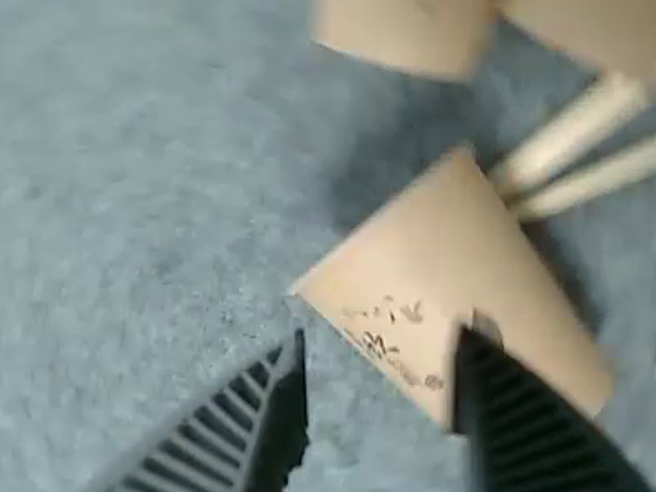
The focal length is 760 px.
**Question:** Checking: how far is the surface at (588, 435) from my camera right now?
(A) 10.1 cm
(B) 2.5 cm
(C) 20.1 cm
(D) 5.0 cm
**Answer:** (A) 10.1 cm

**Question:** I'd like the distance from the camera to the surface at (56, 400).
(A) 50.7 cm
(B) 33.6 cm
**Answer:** (B) 33.6 cm

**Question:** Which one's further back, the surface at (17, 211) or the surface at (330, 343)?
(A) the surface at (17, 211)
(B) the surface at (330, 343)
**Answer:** (A) the surface at (17, 211)

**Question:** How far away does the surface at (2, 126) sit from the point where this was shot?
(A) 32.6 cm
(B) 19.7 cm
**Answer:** (A) 32.6 cm

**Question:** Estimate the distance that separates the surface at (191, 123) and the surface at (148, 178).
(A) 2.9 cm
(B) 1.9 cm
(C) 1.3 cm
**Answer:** (A) 2.9 cm

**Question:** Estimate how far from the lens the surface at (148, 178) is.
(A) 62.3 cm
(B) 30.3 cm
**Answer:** (B) 30.3 cm

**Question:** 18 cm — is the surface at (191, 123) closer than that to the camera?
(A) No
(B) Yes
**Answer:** (A) No

